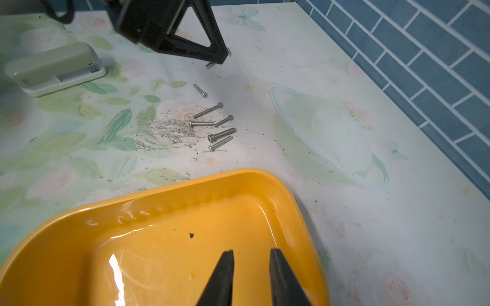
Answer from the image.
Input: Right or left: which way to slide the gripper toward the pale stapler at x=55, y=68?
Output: left
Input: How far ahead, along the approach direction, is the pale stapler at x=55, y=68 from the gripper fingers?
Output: 21 centimetres
